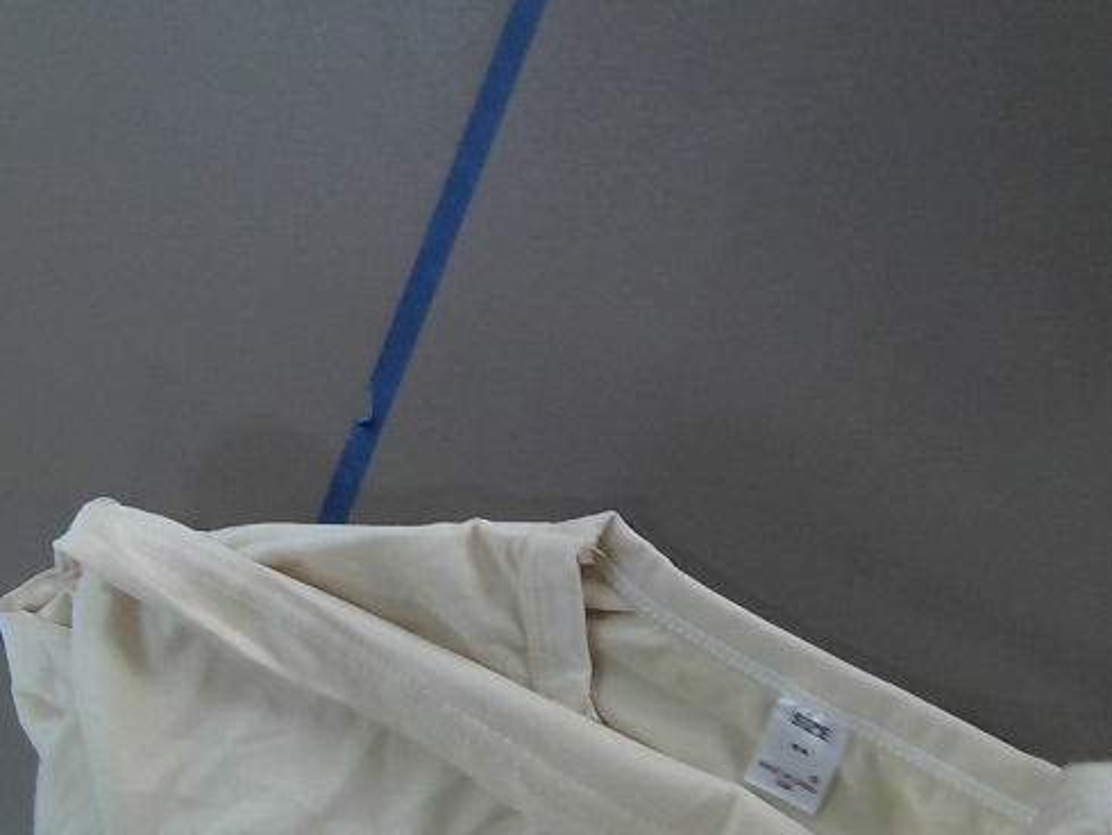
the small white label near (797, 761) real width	20 mm.
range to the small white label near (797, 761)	279 mm.
